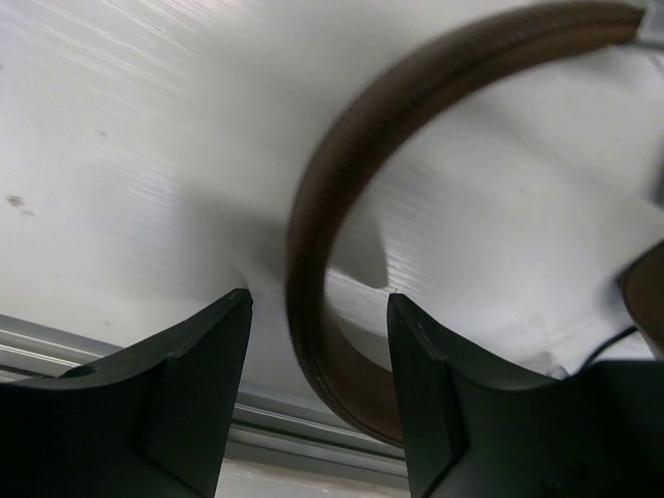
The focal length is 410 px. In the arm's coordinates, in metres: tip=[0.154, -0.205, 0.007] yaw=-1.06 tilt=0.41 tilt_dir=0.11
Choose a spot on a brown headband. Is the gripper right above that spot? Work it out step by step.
Brown headband: pixel (496, 47)
Where the gripper would land: (315, 298)
Offset right in the image ≈ 0.043 m
Offset up in the image ≈ 0.083 m
Image right, in the arm's axes = (cos(yaw), sin(yaw)) = (cos(-1.06), sin(-1.06)) = (0.489, -0.872)
Image up, in the arm's axes = (-sin(yaw), cos(yaw)) = (0.872, 0.489)
Move = offset right × image right + offset up × image up = 0.043 × (0.489, -0.872) + 0.083 × (0.872, 0.489) = (0.093, 0.003) m
New position = tip + move = (0.154, -0.205) + (0.093, 0.003) = (0.247, -0.202) m
Length of the move = √(0.093² + 0.003²) = 0.093 m
Lined up (within 0.02 m)? 0.093 ≥ 0.02, so no
